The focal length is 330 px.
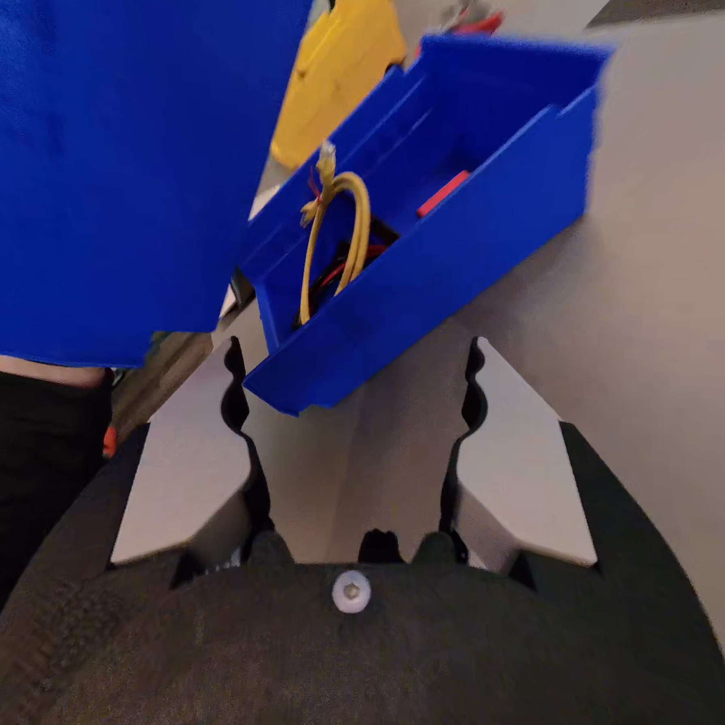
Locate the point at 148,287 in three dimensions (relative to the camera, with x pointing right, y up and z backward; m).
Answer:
(-0.078, 0.027, -0.117)

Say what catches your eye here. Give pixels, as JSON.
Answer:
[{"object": "yellow ethernet cord", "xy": [357, 225]}]

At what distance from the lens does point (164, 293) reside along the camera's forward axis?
12.1cm

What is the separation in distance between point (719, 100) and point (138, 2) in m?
0.344

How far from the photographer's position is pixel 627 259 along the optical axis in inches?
8.59

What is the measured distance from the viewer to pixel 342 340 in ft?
0.784

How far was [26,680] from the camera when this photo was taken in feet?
0.138

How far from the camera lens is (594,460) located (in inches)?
3.02

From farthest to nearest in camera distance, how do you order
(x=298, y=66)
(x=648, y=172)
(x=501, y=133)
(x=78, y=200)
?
1. (x=298, y=66)
2. (x=501, y=133)
3. (x=648, y=172)
4. (x=78, y=200)

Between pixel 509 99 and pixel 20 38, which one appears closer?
pixel 20 38

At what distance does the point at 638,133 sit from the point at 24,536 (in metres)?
0.576

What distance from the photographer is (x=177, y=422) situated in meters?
0.084

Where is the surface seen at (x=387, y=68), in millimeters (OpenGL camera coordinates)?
(41, 505, -567)

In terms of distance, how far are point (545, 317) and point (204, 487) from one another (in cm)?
23.9

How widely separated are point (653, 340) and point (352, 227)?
0.287 m

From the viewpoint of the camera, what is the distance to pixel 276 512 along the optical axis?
0.979 feet

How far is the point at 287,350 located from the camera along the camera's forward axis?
22.5 cm

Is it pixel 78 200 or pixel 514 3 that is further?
pixel 514 3
